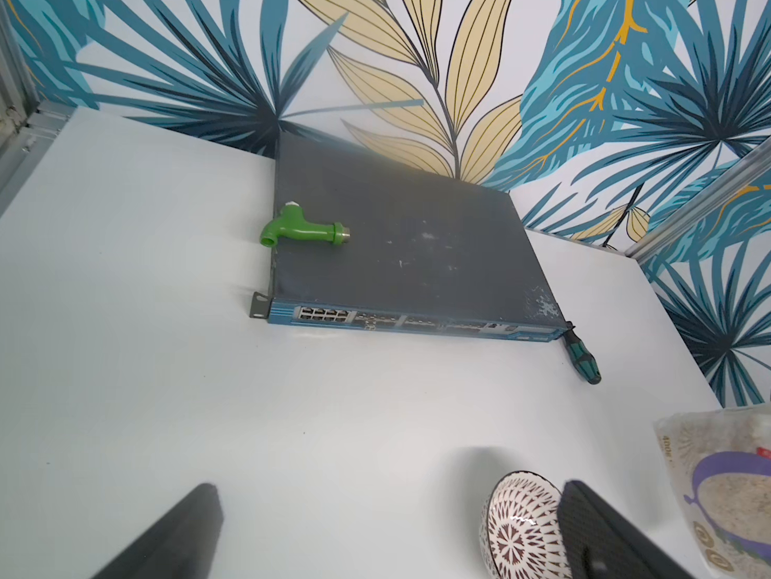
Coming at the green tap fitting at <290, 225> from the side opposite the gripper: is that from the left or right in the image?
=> left
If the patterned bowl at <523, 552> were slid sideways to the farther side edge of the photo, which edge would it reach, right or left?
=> left
